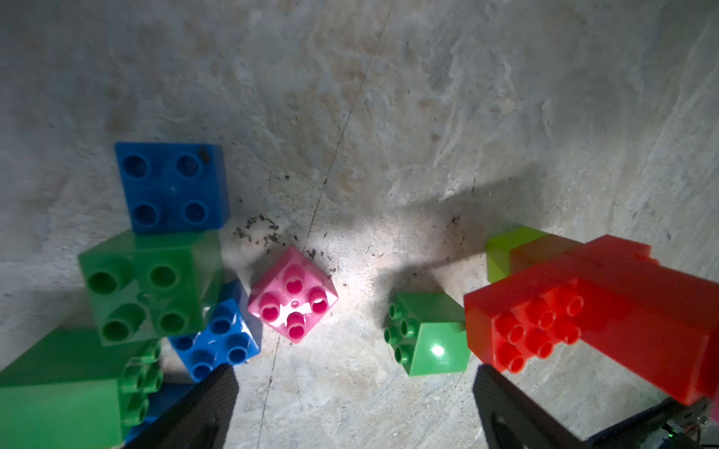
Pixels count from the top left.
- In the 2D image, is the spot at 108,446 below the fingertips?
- yes
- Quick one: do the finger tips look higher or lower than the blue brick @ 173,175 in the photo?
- lower
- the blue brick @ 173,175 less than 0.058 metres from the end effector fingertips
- no
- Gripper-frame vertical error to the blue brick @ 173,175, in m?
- 0.062 metres up
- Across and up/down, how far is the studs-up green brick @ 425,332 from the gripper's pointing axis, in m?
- 0.038 metres right and 0.021 metres down
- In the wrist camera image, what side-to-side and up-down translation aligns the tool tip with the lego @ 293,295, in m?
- 0.029 metres left and 0.008 metres up
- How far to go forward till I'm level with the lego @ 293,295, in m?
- 0.031 metres
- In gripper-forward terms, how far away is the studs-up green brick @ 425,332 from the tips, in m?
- 0.036 metres
